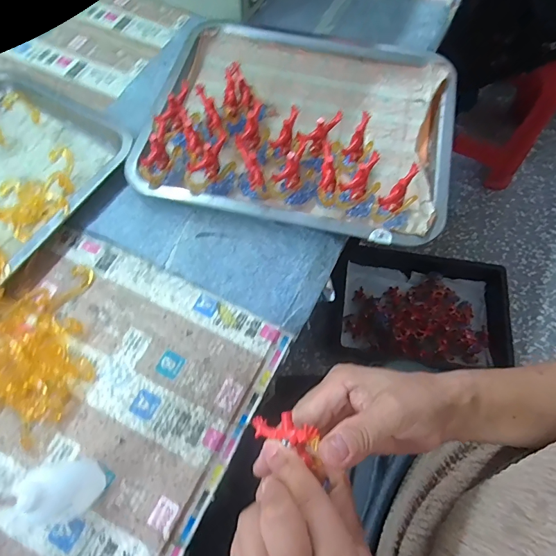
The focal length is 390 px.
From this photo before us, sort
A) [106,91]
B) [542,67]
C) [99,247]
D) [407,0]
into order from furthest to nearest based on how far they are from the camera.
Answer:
[542,67]
[407,0]
[106,91]
[99,247]

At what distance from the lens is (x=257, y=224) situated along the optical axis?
1.266 feet

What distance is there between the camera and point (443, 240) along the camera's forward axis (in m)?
1.185

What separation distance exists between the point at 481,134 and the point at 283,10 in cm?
110.5

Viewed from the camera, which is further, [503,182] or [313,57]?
[503,182]

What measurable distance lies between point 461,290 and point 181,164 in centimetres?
92.1

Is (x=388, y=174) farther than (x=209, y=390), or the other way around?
(x=388, y=174)

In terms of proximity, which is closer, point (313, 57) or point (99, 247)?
point (99, 247)

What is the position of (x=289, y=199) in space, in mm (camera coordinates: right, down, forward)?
(11, -78, 393)

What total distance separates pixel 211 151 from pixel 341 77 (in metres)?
0.202

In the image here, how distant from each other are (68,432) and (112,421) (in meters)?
0.033

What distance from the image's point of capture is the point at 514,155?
1.240 meters

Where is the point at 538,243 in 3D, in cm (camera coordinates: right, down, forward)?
(77.9, -10.3, 118.1)

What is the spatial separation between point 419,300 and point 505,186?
1.706ft

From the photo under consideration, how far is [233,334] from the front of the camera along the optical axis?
34.2cm

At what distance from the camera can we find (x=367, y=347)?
3.300 ft

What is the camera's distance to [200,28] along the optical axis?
472mm

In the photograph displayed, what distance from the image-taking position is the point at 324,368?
1.030 metres

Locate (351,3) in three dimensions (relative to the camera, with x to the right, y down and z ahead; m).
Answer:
(0.099, -0.367, 0.527)

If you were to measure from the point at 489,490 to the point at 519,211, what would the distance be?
1.156 metres

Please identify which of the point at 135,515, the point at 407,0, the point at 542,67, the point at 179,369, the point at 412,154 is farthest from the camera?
the point at 542,67

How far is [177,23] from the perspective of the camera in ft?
1.674

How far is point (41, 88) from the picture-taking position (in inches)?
17.29
